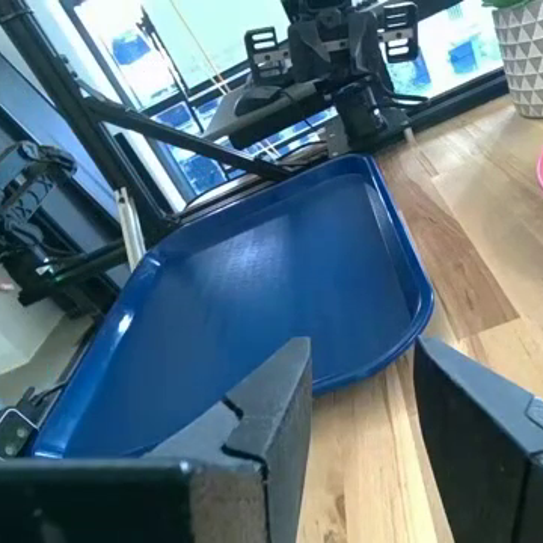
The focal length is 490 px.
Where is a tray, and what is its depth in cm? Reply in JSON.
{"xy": [267, 317], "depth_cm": 46.3}
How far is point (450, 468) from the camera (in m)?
0.084
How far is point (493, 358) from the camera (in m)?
0.306
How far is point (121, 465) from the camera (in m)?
0.036
